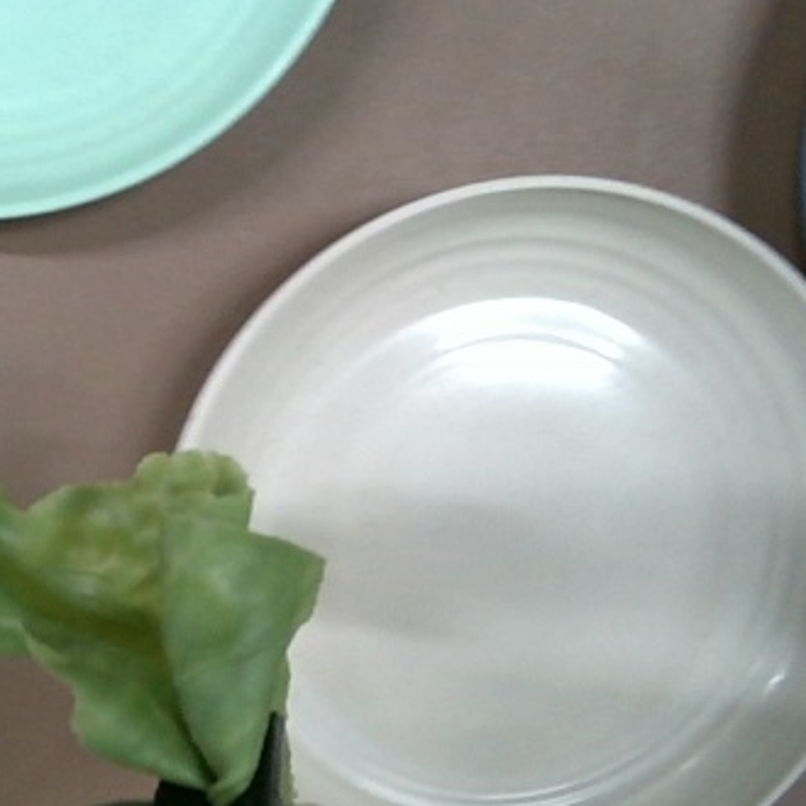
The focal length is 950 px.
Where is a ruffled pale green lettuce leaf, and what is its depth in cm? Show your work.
Location: (137, 584)
Edges: (52, 671), (195, 452)
Size in pixels = sqrt((195 - 52)^2 + (671 - 452)^2) = 262 px
Physical size: about 3.9 cm
Depth = focal length * physical size / size in pixels = 950 * 3.9 / 262 = 14.1 cm
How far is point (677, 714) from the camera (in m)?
0.272
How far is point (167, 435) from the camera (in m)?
0.254
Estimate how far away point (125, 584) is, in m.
0.140
